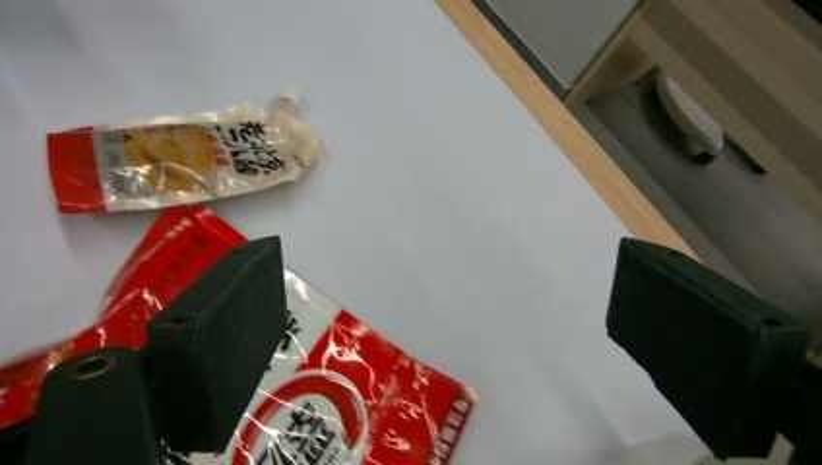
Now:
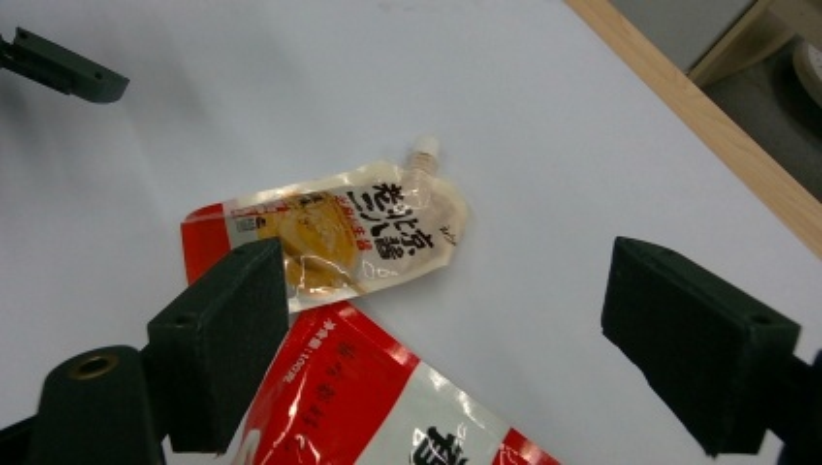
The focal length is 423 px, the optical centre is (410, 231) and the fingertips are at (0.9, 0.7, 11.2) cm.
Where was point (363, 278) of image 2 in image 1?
[218, 185]
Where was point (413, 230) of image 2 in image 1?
[270, 157]
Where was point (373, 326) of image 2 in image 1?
[226, 226]
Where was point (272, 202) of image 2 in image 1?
[141, 126]
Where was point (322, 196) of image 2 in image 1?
[190, 126]
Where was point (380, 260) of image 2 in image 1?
[236, 174]
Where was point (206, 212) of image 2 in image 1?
[76, 130]
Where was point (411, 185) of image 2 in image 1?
[273, 123]
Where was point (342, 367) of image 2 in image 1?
[193, 252]
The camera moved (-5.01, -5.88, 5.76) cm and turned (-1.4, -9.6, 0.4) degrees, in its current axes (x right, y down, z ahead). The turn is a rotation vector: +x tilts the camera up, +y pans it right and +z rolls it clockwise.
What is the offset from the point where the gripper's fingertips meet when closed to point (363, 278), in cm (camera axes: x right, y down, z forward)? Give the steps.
Match in image 1: (218, 185)
Lens distortion: small
Corrected for the turn = (218, 185) rotated by (1.4, 9.6, -0.4) degrees = (297, 179)
Parallax in y = 179 − 278 = -99 px
Pixels from centre = 179 − 231 = -52 px
Depth = (focal length × move down − pixels from centre × move ahead) / parallax = (423 × (-5.88) − (-52) × 5.76) / (-99) = (-2487.24 − (-299.52)) / (-99) = -2187.72 / (-99) = 22.1 cm
Right of the camera = (x − centre x) × depth / focal length = (363 − 410) × 22.1 / 423 = -2.5 cm
Down from the camera = (y − centre y) × depth / focal length = (278 − 231) × 22.1 / 423 = 2.5 cm
From the fingertips = (right, down, depth) − fingertips = (-2.5, 2.5, 22.1) − (0.9, 0.7, 11.2) = (-3.4, 1.8, 10.9) cm
Between the fingers? no
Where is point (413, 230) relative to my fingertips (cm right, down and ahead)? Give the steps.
Match in image 1: (270, 157)
Lens distortion: small
Corrected for the turn = (270, 157) rotated by (1.4, 9.6, -0.4) degrees = (344, 150)
Parallax in y = 150 − 230 = -80 px
Pixels from centre = 150 − 231 = -81 px
Depth = (focal length × move down − pixels from centre × move ahead) / parallax = (423 × (-5.88) − (-81) × 5.76) / (-80) = (-2487.24 − (-466.56)) / (-80) = -2020.68 / (-80) = 25.3 cm
Right of the camera = (x − centre x) × depth / focal length = (413 − 410) × 25.3 / 423 = 0.2 cm
Down from the camera = (y − centre y) × depth / focal length = (230 − 231) × 25.3 / 423 = -0.1 cm
From the fingertips = (right, down, depth) − fingertips = (0.2, -0.1, 25.3) − (0.9, 0.7, 11.2) = (-0.7, -0.8, 14.1) cm
Between the fingers? no
